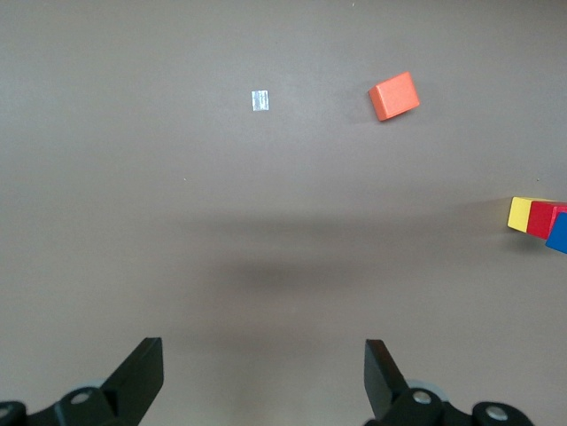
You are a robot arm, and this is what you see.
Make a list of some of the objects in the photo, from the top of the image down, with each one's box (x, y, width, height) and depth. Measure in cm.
- orange cube: [369, 72, 51, 49]; 47.5 cm
- silver square sticker: [252, 91, 17, 20]; 53.1 cm
- yellow cube: [508, 197, 41, 36]; 52.9 cm
- red cube: [526, 201, 41, 39]; 47.9 cm

